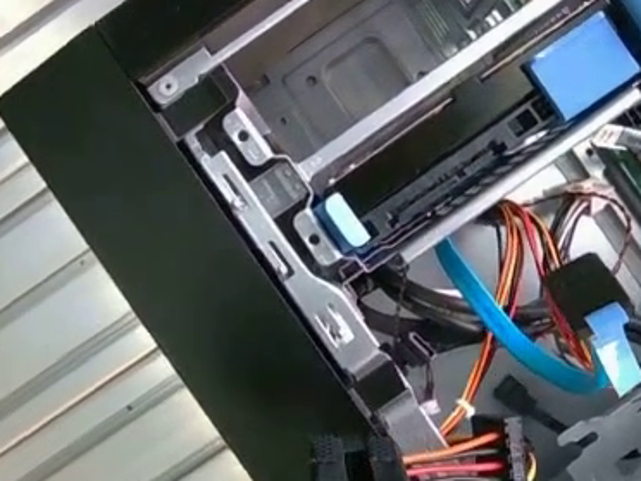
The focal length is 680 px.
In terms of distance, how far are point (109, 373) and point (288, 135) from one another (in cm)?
15.6

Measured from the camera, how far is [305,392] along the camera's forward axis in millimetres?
183

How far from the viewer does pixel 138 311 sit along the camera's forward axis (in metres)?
0.183

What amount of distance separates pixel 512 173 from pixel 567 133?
2.1 centimetres

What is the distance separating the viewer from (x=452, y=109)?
19.9cm

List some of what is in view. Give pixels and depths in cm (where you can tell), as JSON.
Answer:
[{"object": "disk", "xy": [454, 174], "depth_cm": 20.0}, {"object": "blue data cable", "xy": [500, 319]}, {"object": "power cable", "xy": [460, 456]}]

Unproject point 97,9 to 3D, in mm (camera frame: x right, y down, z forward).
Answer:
(-117, -122, 351)

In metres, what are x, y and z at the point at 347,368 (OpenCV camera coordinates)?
(0.007, 0.035, 0.188)

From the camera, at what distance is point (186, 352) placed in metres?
0.183

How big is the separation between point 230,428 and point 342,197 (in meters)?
0.071

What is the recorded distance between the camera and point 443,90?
199 millimetres

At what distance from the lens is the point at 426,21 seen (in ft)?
1.127

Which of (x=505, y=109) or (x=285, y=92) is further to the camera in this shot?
(x=285, y=92)

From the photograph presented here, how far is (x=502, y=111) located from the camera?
0.650 ft

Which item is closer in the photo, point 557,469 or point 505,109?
point 505,109

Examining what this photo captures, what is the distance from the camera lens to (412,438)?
18.8cm

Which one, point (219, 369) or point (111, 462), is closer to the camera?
point (219, 369)

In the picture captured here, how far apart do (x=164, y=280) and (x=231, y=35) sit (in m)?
0.069
